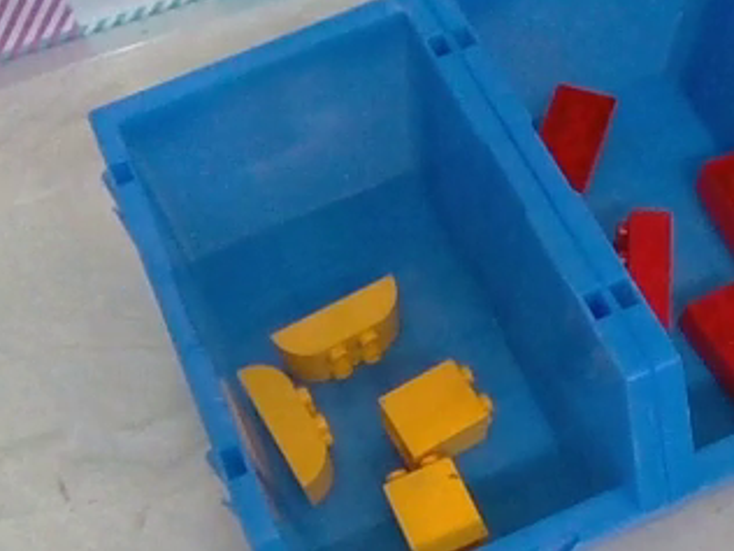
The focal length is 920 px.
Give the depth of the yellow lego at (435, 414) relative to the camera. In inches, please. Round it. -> 16
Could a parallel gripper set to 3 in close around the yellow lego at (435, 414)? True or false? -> true
